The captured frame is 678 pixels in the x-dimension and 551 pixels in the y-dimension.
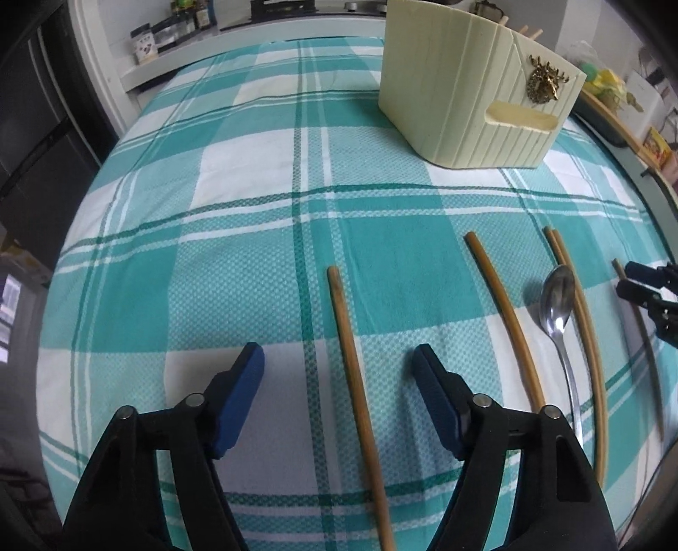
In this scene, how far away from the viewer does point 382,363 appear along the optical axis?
11.6cm

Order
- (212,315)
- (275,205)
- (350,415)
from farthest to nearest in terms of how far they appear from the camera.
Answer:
(275,205) > (212,315) > (350,415)

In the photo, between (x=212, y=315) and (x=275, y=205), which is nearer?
(x=212, y=315)

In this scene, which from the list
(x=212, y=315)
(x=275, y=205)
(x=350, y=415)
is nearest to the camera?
(x=350, y=415)

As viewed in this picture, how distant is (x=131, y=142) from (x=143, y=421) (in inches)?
13.18

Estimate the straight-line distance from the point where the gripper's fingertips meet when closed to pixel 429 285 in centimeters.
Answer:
5.9

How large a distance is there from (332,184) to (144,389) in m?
0.170

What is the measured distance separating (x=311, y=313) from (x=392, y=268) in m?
0.048

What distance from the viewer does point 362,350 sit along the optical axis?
0.119 metres

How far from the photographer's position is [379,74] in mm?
268

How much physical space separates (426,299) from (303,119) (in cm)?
19.0

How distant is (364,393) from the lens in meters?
0.109

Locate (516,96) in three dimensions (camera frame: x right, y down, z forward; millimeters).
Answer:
(123, -126, 113)

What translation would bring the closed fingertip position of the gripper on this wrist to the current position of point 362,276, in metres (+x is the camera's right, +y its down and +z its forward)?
(0.014, -0.037, 0.005)

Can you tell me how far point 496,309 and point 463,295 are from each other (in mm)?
23

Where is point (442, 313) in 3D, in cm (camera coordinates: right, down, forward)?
(5.4, 1.6, 12.6)

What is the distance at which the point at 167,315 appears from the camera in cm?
12.5

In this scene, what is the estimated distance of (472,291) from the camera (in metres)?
0.131

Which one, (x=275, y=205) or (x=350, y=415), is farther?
(x=275, y=205)

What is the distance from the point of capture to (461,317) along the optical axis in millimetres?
125

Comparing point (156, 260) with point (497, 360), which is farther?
point (156, 260)

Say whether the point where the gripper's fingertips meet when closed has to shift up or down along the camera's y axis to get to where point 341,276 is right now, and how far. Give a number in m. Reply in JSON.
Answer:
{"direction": "up", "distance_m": 0.037}

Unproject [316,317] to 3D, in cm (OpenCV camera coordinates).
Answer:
(-1.0, 1.7, 12.5)

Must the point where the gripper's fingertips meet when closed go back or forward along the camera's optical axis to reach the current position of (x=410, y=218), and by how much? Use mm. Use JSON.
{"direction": "forward", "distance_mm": 22}

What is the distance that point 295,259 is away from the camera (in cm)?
13.9

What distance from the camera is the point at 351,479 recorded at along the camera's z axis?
0.091m

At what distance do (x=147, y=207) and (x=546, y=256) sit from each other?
302mm
